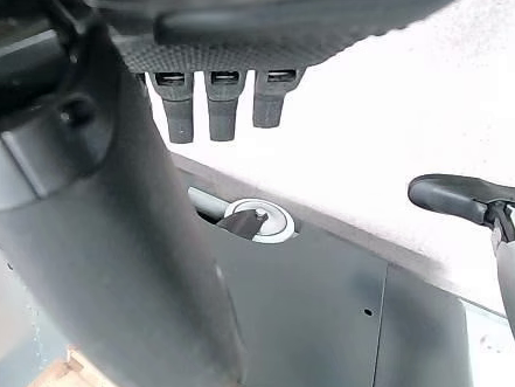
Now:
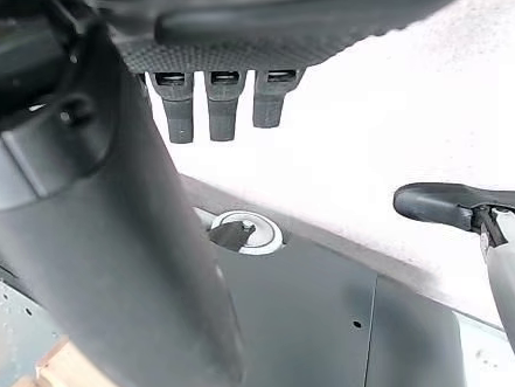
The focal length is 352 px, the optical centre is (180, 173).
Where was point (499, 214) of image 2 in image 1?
[513, 211]
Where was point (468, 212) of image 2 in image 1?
[483, 206]
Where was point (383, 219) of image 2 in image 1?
[396, 208]
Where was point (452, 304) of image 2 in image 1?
[459, 293]
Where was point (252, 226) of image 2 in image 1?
[265, 214]
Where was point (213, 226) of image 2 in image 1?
[226, 214]
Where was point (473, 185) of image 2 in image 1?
[490, 180]
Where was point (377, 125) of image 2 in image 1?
[395, 118]
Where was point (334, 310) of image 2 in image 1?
[345, 297]
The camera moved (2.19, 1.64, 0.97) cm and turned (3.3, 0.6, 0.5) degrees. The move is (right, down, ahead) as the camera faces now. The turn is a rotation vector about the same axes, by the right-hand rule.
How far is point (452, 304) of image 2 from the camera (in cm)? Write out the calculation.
In image 1: (459, 293)
Lens distortion: small
Corrected for the turn = (459, 293) rotated by (-3.3, -0.6, -0.5) degrees = (460, 313)
Parallax in y = 313 - 304 = 9 px, too small to triangulate
Estimated depth ~ 58.2 cm
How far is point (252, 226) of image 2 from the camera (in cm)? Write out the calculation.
In image 1: (265, 214)
Lens distortion: small
Corrected for the turn = (265, 214) rotated by (-3.3, -0.6, -0.5) degrees = (262, 234)
Parallax in x = 262 - 252 = 10 px
Pixels from centre = 262 - 180 = 82 px
Depth = (focal length * move right - pixels from centre * move ahead) / parallax = (352 * 2.19 - 82 * 0.97) / 10 = (770.88 - 79.54) / 10 = 691.34 / 10 = 69.1 cm
